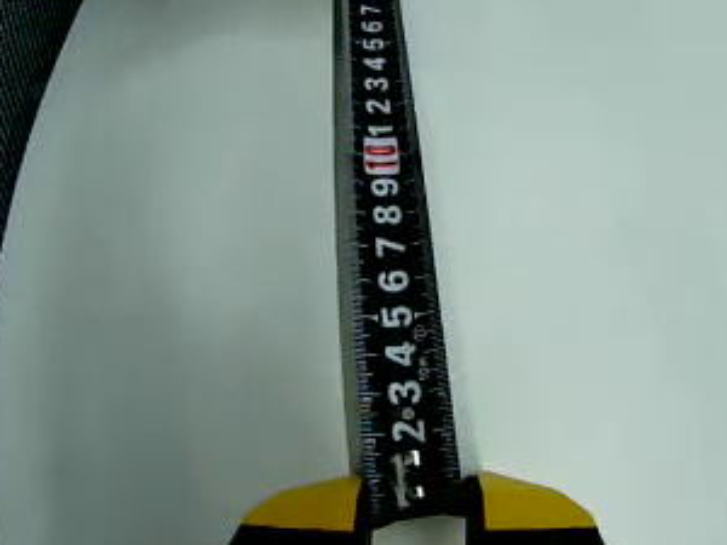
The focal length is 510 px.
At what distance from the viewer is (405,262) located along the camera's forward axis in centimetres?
13.8

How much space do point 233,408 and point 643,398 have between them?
0.381ft

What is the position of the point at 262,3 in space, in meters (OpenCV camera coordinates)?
(-0.046, -0.114, 0.197)

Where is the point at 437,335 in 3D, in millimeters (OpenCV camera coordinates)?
(18, 16, 129)

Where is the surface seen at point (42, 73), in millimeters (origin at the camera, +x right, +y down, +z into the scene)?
(-172, -98, 217)

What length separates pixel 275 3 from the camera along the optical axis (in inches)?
7.73

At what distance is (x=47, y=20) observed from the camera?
219mm

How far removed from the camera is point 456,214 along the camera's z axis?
0.505 ft

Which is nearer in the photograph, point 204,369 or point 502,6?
point 204,369

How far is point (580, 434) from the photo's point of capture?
12.8 cm

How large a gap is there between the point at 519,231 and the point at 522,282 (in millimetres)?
16

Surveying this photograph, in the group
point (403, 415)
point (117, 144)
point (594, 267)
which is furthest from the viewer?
point (117, 144)

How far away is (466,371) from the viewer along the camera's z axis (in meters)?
0.138

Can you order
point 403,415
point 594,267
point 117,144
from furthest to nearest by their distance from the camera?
point 117,144 → point 594,267 → point 403,415

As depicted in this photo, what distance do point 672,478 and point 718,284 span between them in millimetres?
63

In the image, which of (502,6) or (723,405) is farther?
(502,6)

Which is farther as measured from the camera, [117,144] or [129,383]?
[117,144]

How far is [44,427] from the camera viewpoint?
0.466 ft

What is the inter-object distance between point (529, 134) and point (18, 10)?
0.264 m

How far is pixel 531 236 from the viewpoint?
149 millimetres

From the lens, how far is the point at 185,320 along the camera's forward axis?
5.92 inches

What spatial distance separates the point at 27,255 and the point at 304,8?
0.149 m

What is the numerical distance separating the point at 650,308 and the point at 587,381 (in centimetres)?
3.1
